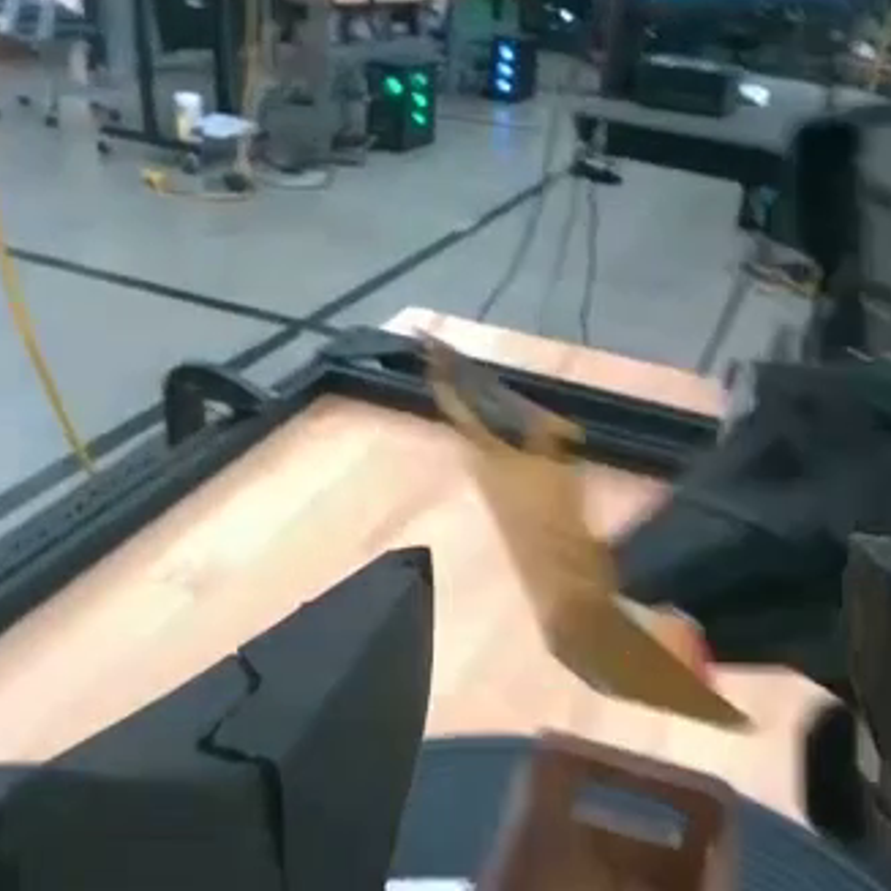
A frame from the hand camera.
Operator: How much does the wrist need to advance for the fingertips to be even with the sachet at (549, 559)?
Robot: roughly 1.4 centimeters
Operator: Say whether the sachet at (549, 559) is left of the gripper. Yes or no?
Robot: yes
